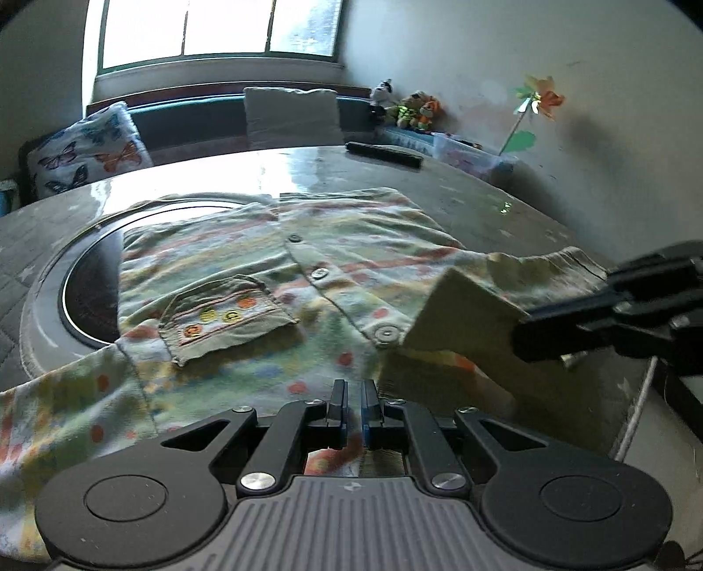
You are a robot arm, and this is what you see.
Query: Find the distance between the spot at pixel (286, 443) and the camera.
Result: The image puts the spot at pixel (286, 443) at a depth of 7.6cm.
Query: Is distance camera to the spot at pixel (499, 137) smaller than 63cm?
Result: No.
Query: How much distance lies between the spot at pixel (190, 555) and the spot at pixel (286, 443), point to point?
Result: The distance separating the spot at pixel (190, 555) and the spot at pixel (286, 443) is roughly 4.1cm.
